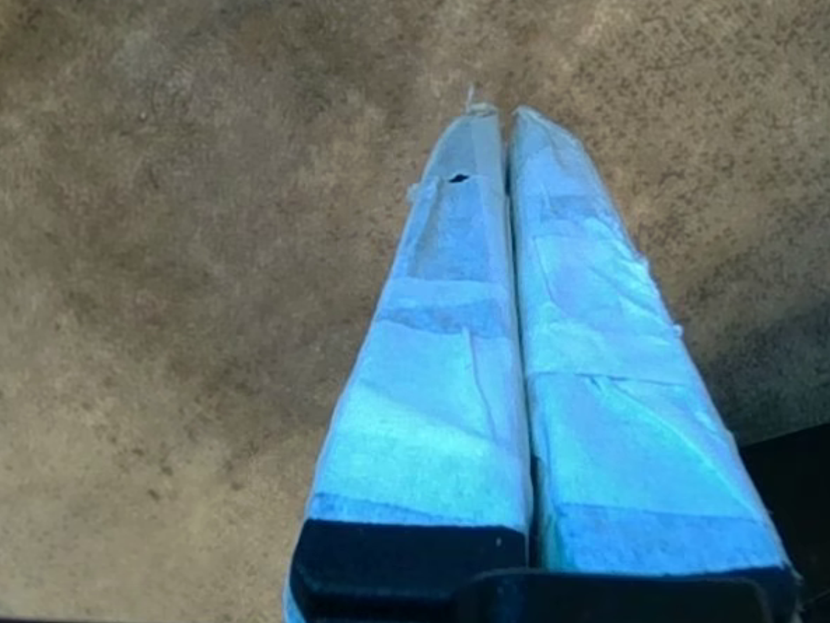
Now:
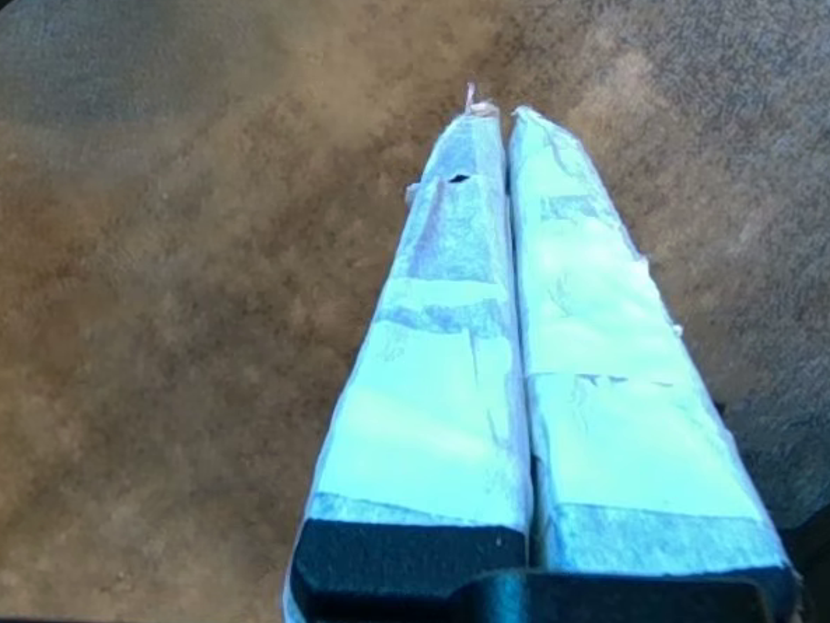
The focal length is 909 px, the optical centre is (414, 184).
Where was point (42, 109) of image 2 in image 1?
out of view
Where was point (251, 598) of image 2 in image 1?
[304, 143]
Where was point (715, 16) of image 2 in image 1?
out of view
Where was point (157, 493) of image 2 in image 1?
[179, 13]
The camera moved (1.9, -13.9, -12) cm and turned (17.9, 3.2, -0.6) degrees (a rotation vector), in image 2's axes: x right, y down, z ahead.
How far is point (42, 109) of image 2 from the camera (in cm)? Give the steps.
Match in image 1: out of view, so can't triangulate
Depth ≈ 55.4 cm
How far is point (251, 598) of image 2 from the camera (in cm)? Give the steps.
Match in image 1: (304, 143)
Lens distortion: small
Corrected for the turn = (304, 143) rotated by (-17.9, -3.2, 0.6) degrees = (246, 432)
Shift in y = 432 − 598 = -166 px
Pixels from centre = 432 − 184 = 248 px
Depth = (focal length × move down − pixels from centre × move ahead) ÷ shift = (909 × (-13.9) − 248 × (-12)) ÷ (-166) = (-12635.1 − (-2976)) ÷ (-166) = -9659.1 ÷ (-166) = 58.2 cm
